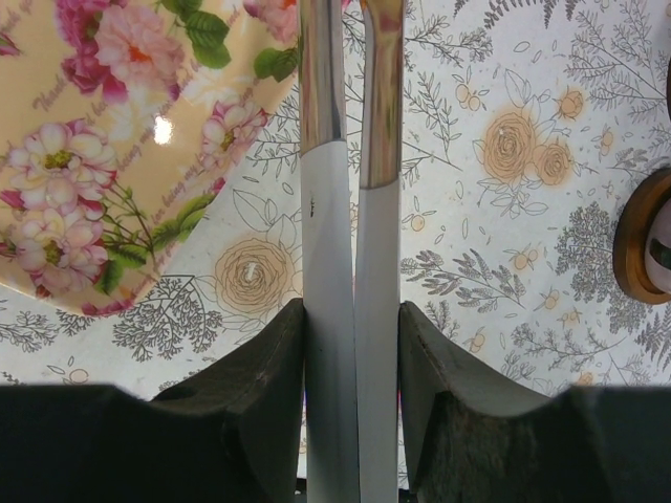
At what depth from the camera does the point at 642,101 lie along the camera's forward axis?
1.015 feet

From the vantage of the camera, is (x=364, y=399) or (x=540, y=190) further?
(x=540, y=190)

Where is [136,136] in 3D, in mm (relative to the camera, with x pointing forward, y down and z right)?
(193, -48, -83)

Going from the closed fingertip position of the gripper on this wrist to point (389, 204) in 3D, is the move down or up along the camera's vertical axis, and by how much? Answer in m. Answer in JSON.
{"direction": "up", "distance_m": 0.033}

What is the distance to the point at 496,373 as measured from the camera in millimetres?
85

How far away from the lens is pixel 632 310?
14.19 inches

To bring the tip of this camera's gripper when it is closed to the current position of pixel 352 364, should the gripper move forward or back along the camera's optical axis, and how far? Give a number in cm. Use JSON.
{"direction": "back", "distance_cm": 3.1}

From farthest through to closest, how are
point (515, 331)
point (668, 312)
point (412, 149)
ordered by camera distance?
point (668, 312) → point (515, 331) → point (412, 149)

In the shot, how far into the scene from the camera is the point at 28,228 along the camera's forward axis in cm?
18.6

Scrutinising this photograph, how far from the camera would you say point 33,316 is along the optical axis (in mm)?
197

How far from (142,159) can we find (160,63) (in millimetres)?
40

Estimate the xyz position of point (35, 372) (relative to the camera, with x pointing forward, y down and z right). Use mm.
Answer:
(202, 53, -132)

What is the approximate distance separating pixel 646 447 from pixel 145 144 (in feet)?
0.664

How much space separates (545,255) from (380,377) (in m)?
0.235

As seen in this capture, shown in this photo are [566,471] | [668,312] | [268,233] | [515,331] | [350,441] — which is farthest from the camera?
[668,312]

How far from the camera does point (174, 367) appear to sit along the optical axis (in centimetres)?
22.6

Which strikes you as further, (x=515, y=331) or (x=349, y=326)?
(x=515, y=331)

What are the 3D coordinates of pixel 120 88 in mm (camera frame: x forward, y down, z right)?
(186, -66, -87)

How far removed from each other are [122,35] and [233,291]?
120 millimetres

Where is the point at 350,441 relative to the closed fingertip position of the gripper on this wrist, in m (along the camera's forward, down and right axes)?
(-0.035, 0.028, -0.002)

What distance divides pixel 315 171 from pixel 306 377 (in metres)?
0.059

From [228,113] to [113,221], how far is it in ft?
0.223

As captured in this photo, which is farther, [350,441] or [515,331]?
[515,331]

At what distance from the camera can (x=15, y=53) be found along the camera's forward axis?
171 mm

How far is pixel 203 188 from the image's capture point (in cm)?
19.9

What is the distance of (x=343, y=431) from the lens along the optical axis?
11.4 cm

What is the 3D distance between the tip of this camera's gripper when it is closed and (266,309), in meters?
0.098
